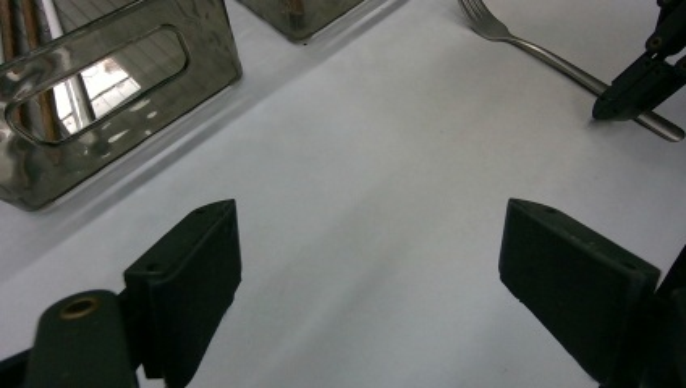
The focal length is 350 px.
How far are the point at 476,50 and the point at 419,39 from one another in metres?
0.04

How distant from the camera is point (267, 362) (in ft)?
0.54

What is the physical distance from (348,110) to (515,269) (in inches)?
6.33

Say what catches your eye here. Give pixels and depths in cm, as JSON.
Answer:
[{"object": "fork", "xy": [558, 65], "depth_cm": 24.8}]

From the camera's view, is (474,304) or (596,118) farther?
(596,118)

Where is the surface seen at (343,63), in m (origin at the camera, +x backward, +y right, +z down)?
(-0.247, 0.001, -0.092)

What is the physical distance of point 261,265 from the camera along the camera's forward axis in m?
0.18

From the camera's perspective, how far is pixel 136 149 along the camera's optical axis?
211mm

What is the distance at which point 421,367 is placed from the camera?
16.6cm

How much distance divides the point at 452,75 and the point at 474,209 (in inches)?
4.03

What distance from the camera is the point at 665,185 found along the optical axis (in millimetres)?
212

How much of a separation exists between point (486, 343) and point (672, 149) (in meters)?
0.18

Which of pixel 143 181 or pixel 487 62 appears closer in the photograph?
pixel 143 181

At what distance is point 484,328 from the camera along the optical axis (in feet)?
0.57

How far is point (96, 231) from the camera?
18.9cm

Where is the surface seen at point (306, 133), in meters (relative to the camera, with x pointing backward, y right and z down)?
(-0.221, -0.023, -0.038)

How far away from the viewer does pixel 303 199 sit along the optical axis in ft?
0.66

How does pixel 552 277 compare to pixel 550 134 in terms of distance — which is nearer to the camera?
pixel 552 277
